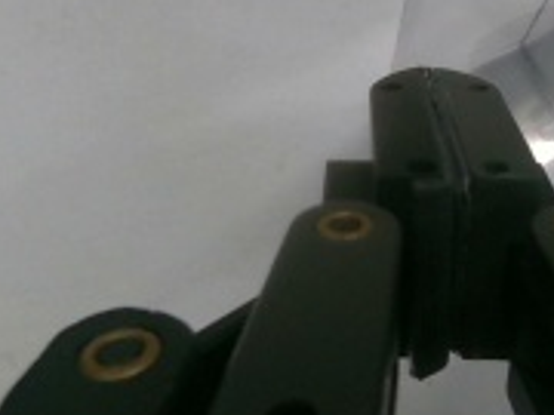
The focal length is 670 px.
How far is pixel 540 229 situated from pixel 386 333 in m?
0.027

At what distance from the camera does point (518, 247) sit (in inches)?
3.26

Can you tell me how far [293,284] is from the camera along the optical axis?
2.83 inches

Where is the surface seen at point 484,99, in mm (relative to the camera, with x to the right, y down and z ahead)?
(34, -18, 107)

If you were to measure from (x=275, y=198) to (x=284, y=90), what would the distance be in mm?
26

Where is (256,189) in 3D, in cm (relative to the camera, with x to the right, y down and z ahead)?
(-0.4, -0.4, 14.7)

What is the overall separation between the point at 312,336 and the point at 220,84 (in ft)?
0.332

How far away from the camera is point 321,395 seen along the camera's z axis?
57mm

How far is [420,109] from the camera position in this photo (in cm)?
10.6

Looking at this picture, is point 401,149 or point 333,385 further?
point 401,149

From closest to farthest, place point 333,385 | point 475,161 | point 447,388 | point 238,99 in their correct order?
point 333,385
point 475,161
point 447,388
point 238,99

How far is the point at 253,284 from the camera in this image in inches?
5.53

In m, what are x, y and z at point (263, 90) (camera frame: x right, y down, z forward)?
(-0.003, -0.027, 0.154)

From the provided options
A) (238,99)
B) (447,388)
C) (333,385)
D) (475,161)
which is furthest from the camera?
(238,99)

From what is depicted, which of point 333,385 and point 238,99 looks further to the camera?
point 238,99

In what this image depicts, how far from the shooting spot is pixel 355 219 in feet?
0.275

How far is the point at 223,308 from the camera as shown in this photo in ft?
0.456

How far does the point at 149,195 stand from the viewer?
5.81 inches

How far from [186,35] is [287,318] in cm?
10.8

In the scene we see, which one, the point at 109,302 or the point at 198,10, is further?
the point at 198,10

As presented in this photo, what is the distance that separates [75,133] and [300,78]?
0.166ft

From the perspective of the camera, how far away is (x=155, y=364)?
6.6 centimetres
